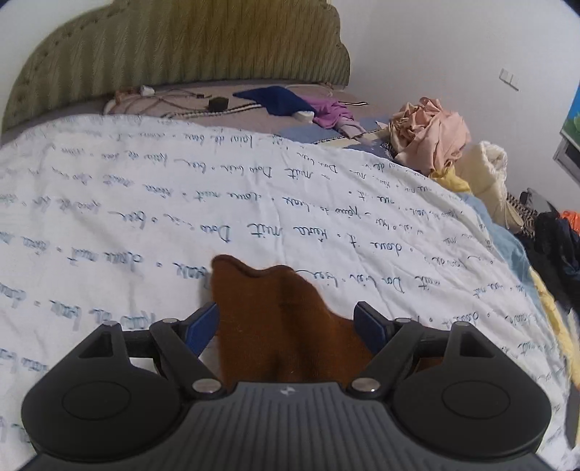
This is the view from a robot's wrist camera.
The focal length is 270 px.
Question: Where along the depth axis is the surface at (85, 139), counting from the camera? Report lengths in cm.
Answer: roughly 34.6cm

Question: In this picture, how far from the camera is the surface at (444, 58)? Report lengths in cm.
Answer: roughly 133.6cm

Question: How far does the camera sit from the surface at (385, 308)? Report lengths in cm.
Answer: roughly 29.4cm

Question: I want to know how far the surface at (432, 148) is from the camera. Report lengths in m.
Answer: roughly 0.697m

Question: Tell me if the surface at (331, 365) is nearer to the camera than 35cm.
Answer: yes

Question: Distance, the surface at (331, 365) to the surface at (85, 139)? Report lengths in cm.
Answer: roughly 49.4cm

